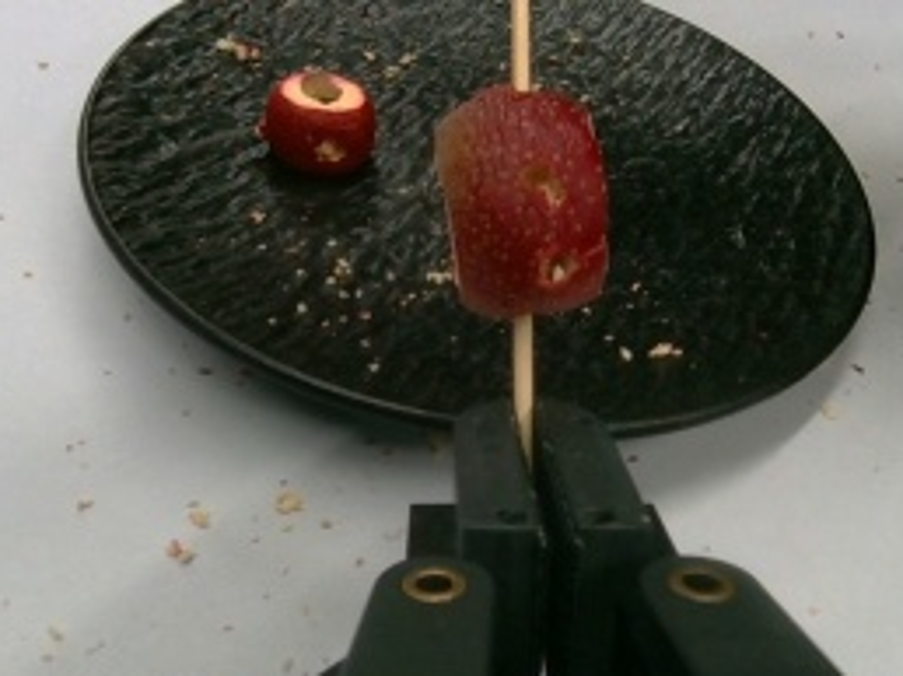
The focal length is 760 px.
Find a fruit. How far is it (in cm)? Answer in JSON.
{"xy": [316, 127], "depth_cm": 19.2}
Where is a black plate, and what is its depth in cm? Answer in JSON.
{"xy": [299, 264], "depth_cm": 17.7}
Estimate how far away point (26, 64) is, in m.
0.236
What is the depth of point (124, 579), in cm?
13.9
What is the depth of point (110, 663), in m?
0.130
